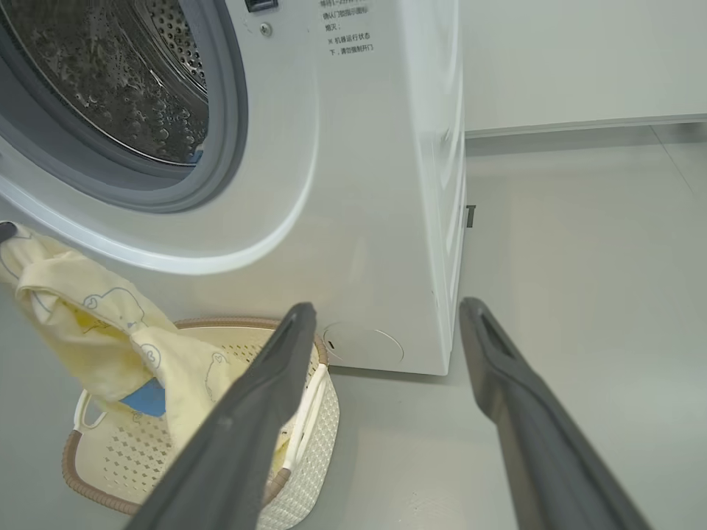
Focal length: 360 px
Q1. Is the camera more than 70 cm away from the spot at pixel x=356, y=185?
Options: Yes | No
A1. No

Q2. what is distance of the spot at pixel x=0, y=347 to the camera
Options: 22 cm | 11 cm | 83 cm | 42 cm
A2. 83 cm

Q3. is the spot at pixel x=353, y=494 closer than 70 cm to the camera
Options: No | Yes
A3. Yes

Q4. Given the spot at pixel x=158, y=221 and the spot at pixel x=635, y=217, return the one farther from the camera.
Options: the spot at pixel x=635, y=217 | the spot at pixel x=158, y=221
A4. the spot at pixel x=635, y=217

